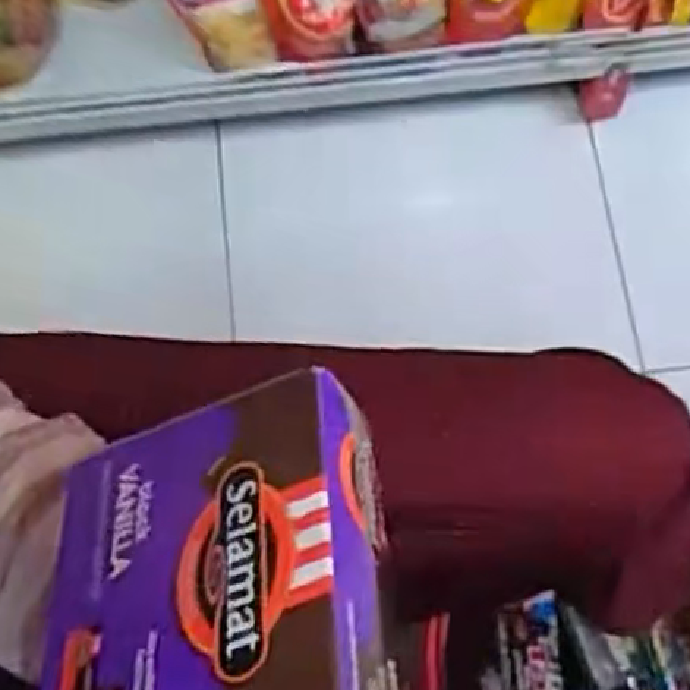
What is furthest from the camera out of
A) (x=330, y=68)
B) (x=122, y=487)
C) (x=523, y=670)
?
(x=330, y=68)

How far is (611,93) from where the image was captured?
0.978 meters

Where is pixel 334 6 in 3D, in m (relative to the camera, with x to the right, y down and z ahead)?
(-0.008, -0.294, 0.855)

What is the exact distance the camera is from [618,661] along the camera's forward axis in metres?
0.731

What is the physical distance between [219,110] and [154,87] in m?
0.063

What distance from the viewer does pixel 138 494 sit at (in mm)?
273

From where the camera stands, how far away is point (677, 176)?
42.26 inches

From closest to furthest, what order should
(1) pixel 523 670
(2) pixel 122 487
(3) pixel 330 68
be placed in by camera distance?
(2) pixel 122 487 < (1) pixel 523 670 < (3) pixel 330 68

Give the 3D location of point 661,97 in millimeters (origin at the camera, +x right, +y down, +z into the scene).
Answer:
(340, -266, 1036)

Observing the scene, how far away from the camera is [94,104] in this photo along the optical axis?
0.920m

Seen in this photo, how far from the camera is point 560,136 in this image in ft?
3.380

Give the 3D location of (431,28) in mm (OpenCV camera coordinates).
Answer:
(78, -286, 883)

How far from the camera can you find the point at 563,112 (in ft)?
3.357

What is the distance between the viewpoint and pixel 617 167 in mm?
1111

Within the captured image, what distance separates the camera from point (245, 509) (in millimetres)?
254

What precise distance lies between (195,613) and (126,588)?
2.4 cm

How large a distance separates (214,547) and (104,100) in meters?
0.743

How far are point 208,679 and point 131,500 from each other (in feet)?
0.201

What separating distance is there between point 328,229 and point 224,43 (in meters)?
0.257

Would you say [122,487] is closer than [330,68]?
Yes

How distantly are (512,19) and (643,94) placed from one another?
0.228 meters
